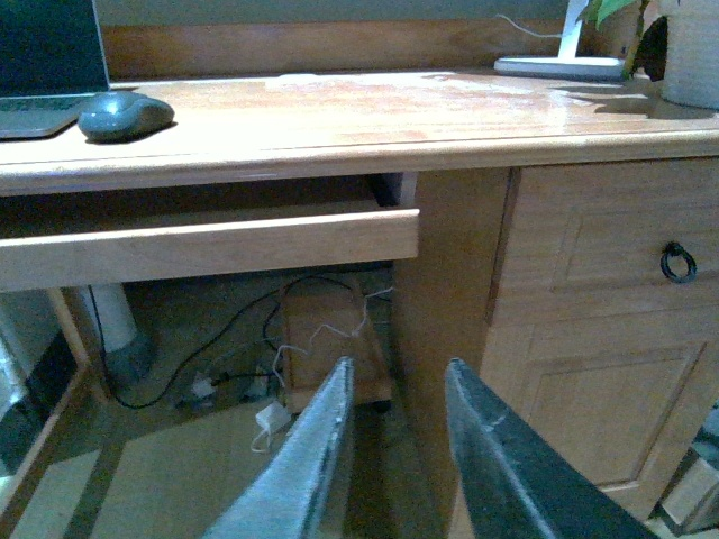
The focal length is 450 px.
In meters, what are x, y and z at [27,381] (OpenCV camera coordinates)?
(-0.755, 0.242, 1.006)

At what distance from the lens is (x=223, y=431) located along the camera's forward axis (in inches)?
42.15

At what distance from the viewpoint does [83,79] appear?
0.578 meters

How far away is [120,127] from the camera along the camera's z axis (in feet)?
1.303

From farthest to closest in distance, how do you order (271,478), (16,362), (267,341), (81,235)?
(267,341), (16,362), (81,235), (271,478)

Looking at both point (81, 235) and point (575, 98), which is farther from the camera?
point (575, 98)

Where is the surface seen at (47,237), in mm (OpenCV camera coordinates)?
(-253, -30, 360)

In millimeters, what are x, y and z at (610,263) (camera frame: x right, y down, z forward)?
(281, -13, 498)

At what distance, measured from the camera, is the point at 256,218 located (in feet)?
1.262

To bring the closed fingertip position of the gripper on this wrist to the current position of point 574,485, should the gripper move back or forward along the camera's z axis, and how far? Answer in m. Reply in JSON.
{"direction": "back", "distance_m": 0.036}

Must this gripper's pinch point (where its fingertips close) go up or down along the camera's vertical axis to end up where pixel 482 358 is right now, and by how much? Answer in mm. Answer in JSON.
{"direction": "down", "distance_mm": 82}

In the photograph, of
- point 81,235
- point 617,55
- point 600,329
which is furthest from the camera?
point 617,55

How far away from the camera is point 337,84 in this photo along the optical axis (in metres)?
0.673

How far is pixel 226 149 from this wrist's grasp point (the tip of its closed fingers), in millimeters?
333

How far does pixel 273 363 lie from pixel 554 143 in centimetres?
99.2

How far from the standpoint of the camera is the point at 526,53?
33.07 inches

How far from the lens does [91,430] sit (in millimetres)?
1090

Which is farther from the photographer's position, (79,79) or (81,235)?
(79,79)

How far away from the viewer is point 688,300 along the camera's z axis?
547mm

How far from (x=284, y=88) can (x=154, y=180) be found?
349 mm

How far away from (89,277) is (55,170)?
0.089 m

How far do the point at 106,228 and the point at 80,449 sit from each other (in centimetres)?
92.5

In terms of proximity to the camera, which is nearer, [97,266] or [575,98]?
[97,266]

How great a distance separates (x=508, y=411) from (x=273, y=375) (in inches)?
47.31

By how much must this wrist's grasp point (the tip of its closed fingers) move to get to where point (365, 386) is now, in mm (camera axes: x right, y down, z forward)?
(6, 237, 936)

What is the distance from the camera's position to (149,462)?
100.8cm

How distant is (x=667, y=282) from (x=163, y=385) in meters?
1.167
